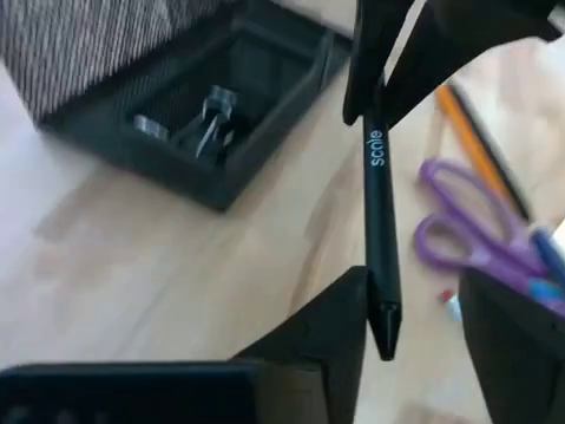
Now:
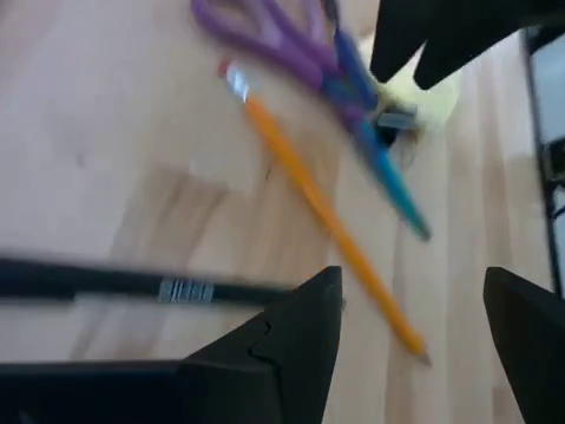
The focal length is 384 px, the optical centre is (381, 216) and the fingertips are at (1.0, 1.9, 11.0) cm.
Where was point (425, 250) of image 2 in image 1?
out of view
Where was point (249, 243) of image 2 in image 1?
out of view
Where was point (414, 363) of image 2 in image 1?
out of view
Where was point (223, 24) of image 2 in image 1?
[439, 255]
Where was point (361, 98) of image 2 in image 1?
out of view
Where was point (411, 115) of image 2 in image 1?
out of view
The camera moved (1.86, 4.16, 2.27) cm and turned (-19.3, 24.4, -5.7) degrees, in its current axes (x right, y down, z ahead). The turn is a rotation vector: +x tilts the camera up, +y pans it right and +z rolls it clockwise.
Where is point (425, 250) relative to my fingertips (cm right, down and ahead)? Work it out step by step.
Same point in image 1: out of view, so can't triangulate
Depth ≈ 25.3 cm
Right of the camera = (x - centre x) · depth / focal length = (425 - 381) · 25.3 / 384 = 2.9 cm
Down from the camera = (y - centre y) · depth / focal length = (250 - 216) · 25.3 / 384 = 2.2 cm
From the fingertips = (right, down, depth) - fingertips = (2.9, 2.2, 25.3) - (1.0, 1.9, 11.0) = (1.9, 0.3, 14.3) cm
Between the fingers? no
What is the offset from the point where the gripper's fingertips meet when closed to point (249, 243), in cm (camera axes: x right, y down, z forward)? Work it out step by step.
Same point in image 1: out of view, so can't triangulate
Depth ≈ 17.5 cm
Right of the camera = (x - centre x) · depth / focal length = (249 - 381) · 17.5 / 384 = -6.0 cm
Down from the camera = (y - centre y) · depth / focal length = (243 - 216) · 17.5 / 384 = 1.2 cm
From the fingertips = (right, down, depth) - fingertips = (-6.0, 1.2, 17.5) - (1.0, 1.9, 11.0) = (-7.0, -0.7, 6.5) cm
Between the fingers? no
